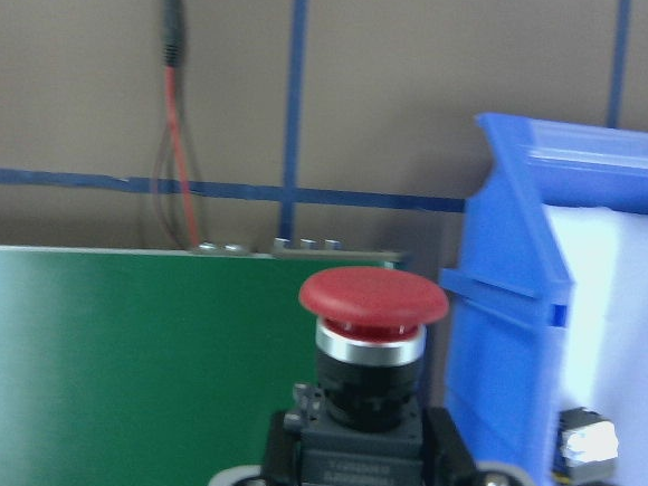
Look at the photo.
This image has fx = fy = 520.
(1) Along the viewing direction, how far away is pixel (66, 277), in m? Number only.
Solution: 0.271
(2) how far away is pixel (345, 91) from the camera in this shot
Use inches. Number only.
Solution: 13.9
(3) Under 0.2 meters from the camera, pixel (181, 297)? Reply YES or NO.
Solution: NO
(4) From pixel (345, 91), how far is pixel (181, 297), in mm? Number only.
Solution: 177
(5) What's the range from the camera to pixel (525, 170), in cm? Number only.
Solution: 29.1
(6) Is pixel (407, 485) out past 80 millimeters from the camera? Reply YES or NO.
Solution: YES
